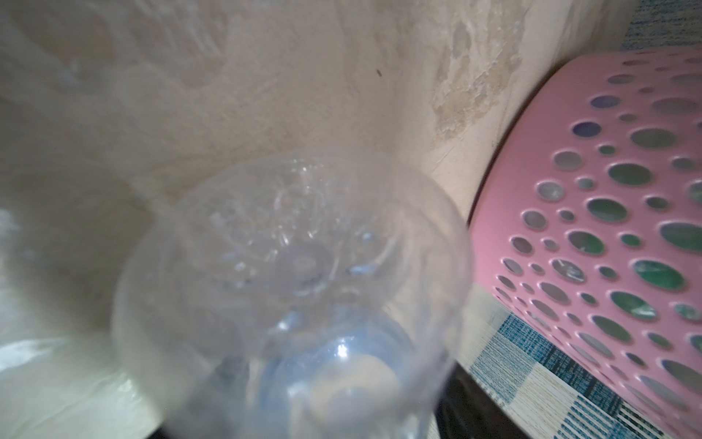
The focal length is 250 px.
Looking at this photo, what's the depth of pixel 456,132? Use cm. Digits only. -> 13.2
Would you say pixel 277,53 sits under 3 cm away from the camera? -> no
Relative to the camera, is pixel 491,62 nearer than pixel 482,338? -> yes
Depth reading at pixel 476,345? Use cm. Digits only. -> 51.5
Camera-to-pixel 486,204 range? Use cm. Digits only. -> 17.1
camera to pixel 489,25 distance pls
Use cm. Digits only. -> 11.2
